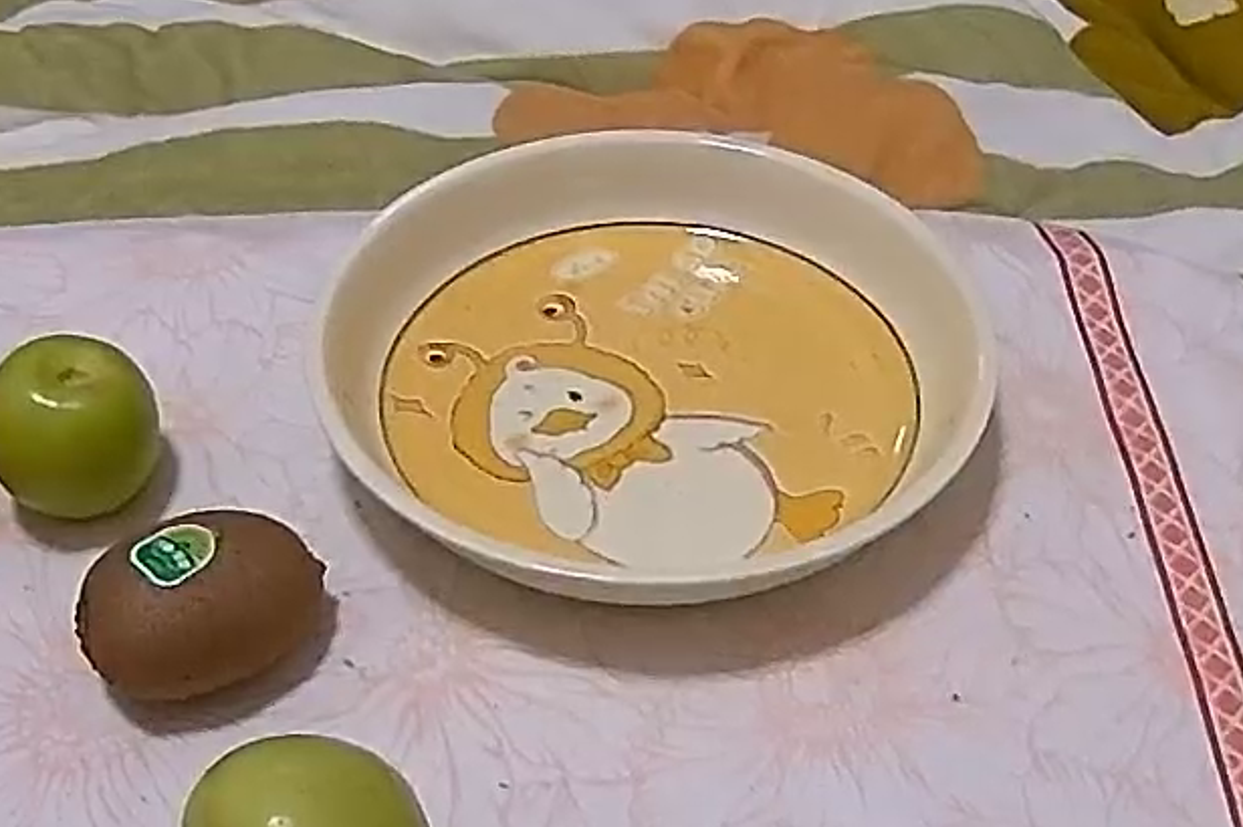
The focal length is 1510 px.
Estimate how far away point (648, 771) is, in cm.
37.4
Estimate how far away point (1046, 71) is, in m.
0.892
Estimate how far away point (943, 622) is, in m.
0.407
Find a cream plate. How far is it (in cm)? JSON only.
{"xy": [628, 366], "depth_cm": 46.2}
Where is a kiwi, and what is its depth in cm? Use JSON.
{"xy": [202, 602], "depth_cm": 36.3}
